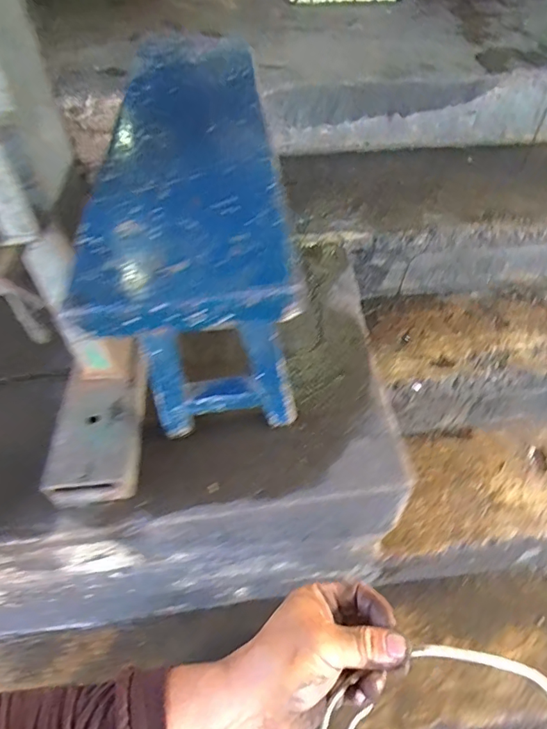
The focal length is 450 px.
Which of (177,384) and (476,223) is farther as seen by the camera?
(476,223)

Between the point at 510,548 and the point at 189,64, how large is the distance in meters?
1.298

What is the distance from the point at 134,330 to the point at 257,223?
0.577 feet

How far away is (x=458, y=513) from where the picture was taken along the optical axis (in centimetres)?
113.4

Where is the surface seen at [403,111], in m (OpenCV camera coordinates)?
(0.408, -0.791, 1.418)

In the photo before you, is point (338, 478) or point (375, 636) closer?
point (375, 636)

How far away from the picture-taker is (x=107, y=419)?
77.5 centimetres

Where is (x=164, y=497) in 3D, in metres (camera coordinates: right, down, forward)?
(-0.181, 0.222, 0.756)

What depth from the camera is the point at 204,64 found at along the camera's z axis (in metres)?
0.851

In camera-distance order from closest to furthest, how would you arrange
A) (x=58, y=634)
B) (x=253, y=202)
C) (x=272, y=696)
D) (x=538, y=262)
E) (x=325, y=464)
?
(x=272, y=696) → (x=253, y=202) → (x=325, y=464) → (x=58, y=634) → (x=538, y=262)

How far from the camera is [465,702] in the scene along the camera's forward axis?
41.07 inches

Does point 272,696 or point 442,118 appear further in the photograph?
point 442,118

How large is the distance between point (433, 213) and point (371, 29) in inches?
30.40

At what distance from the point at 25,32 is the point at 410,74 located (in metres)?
1.151

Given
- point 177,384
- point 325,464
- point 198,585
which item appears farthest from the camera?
point 198,585

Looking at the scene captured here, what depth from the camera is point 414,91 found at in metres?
1.374

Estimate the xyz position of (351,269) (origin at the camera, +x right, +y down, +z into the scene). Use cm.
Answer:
(19.7, -24.0, 114.5)

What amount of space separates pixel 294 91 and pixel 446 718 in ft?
5.606

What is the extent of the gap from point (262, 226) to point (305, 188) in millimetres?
987

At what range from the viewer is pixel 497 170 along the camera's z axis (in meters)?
1.430

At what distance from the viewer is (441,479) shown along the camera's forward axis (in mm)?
1192

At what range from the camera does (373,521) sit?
86.5 centimetres

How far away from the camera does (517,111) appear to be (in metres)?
1.430
